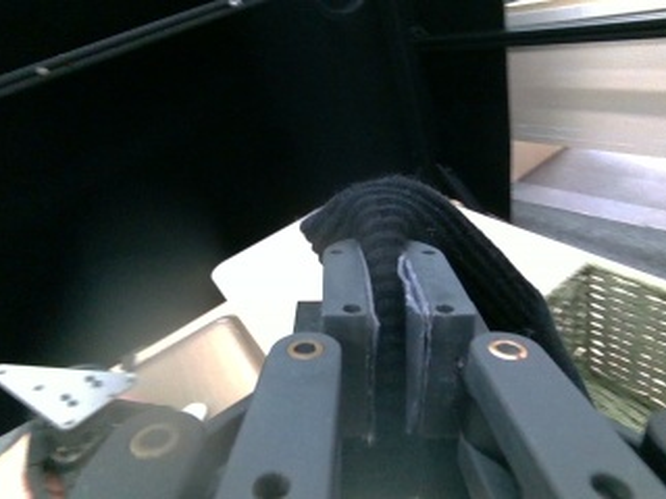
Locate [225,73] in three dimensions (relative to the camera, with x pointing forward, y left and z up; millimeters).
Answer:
(1322, 313, 515)

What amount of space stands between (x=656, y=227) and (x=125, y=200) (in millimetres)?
1662

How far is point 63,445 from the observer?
338 millimetres

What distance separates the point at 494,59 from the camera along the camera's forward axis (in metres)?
1.26

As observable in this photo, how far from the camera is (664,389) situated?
1.091ft

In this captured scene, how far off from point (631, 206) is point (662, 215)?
0.356 ft

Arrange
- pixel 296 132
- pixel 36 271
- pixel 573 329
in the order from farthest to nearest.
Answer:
pixel 296 132, pixel 36 271, pixel 573 329

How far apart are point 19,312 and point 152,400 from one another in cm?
96.3

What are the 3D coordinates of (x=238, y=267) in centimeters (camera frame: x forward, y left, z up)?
(61.4, 12.8, -2.4)

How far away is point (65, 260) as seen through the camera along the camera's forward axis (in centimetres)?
126.7

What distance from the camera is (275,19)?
1.35 meters

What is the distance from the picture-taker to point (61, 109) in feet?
3.75

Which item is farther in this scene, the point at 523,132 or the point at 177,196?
the point at 523,132

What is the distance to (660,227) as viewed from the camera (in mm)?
1449

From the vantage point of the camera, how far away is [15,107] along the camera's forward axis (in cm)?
109.8

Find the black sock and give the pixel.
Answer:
(388, 223)

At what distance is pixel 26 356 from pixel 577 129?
190.2cm

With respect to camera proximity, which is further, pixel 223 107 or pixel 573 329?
pixel 223 107
